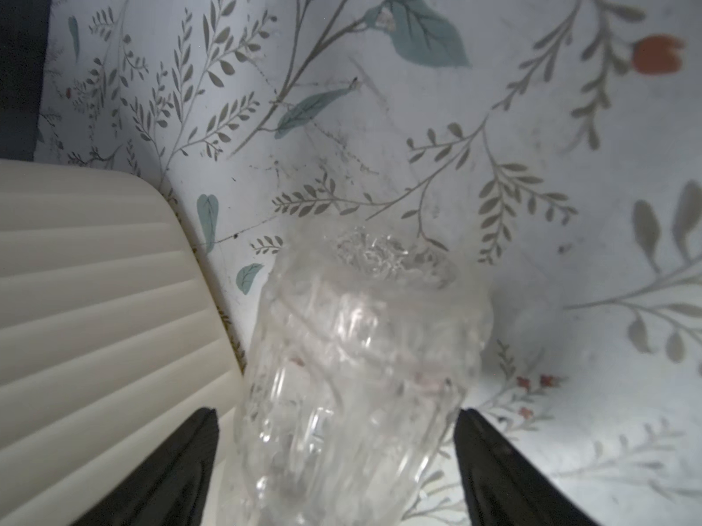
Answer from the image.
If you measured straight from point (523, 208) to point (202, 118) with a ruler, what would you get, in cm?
Approx. 15.1 centimeters
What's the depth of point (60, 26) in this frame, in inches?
Approx. 7.7 inches
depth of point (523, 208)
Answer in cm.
Approx. 9.2 centimeters
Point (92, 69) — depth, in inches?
Approx. 7.3 inches
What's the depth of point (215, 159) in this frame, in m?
Approx. 0.149 meters
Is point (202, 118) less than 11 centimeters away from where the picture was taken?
No
